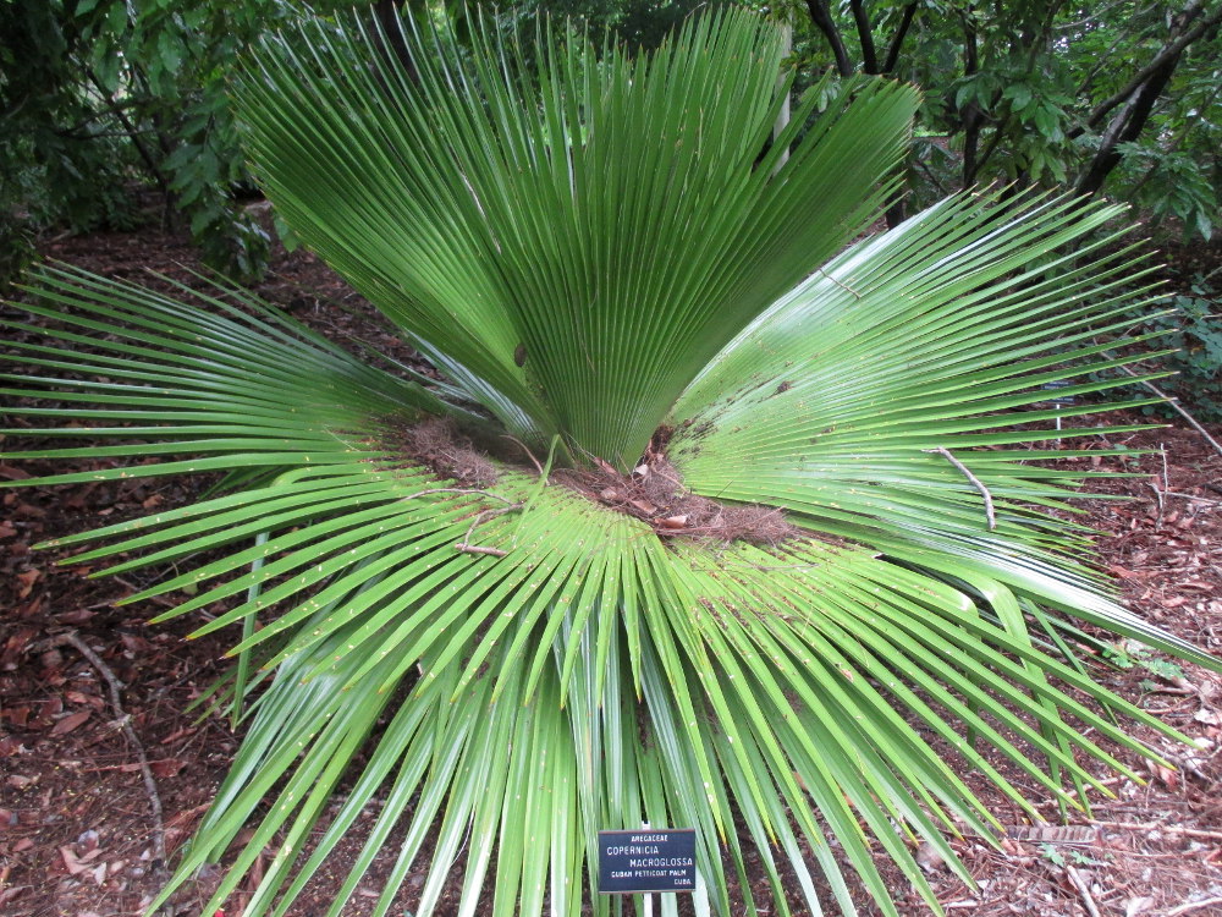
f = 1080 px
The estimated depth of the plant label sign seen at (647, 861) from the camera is 170 cm.
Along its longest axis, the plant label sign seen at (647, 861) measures 15 cm.
